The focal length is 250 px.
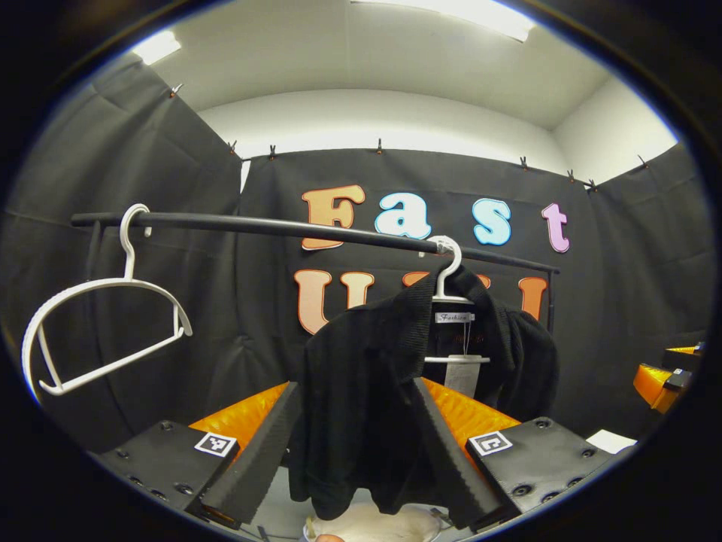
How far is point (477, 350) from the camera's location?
0.985 ft

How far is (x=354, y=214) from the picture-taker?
3.405 ft

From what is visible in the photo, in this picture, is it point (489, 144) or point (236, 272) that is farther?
point (489, 144)

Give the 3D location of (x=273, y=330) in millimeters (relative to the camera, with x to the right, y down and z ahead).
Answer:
(-390, 302, 993)

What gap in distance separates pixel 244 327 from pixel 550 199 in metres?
1.765

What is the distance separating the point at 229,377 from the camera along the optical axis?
2.726 ft

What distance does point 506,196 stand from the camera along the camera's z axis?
39.36 inches

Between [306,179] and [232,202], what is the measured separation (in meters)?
0.408

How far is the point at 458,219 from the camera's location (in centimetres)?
98.9

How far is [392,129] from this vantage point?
120.3 centimetres

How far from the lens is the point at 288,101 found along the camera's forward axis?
1.358m

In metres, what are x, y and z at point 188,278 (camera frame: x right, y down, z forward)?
(-0.628, 0.030, 0.715)

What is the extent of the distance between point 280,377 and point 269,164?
4.095 ft

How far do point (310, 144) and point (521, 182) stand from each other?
1207mm

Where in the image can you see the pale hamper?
[375,525]

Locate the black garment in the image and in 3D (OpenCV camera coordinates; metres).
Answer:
(364, 399), at (0.005, 0.197, 0.284)

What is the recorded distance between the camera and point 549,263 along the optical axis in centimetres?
91.2

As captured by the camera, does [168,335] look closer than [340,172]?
Yes

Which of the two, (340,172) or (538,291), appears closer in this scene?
(538,291)
